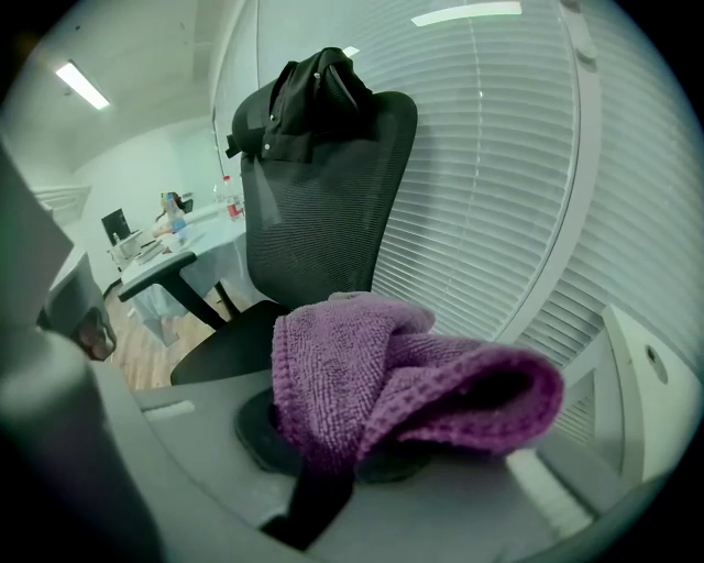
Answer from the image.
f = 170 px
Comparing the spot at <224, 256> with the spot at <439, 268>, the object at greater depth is the spot at <224, 256>.
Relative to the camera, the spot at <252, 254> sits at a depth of 49.2cm.
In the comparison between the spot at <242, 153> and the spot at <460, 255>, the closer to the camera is the spot at <460, 255>.
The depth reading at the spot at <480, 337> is 32.4cm.
